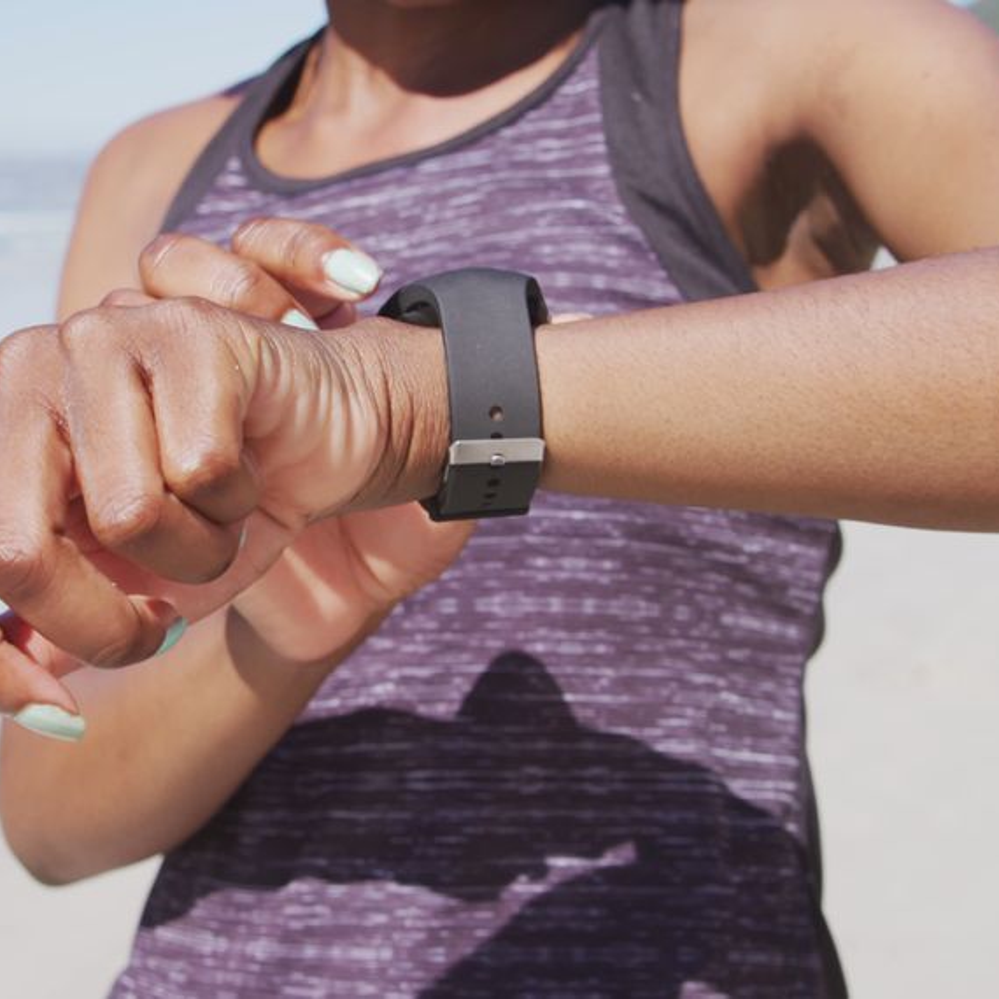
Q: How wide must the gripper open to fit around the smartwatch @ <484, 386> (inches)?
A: 0.8 in
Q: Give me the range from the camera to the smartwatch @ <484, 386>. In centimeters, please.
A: 63.4 cm
